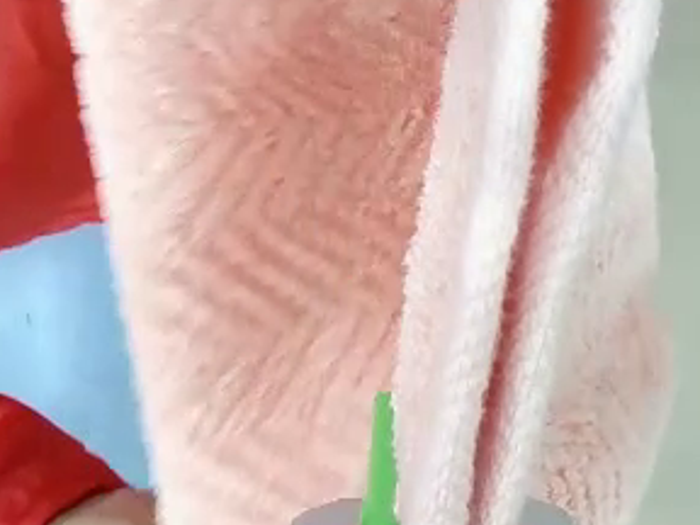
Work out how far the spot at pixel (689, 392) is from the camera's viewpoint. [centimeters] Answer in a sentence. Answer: The spot at pixel (689, 392) has a depth from the camera of 51 cm.
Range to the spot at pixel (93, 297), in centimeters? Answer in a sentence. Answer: Seen from the camera, the spot at pixel (93, 297) lies at a depth of 200 cm.
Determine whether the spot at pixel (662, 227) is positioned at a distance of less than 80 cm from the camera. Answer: yes
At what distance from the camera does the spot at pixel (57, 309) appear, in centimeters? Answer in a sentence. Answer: The spot at pixel (57, 309) sits 208 cm from the camera.
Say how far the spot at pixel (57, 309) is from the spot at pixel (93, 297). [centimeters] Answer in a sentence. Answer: Going straight from the spot at pixel (57, 309) to the spot at pixel (93, 297) covers 14 cm.
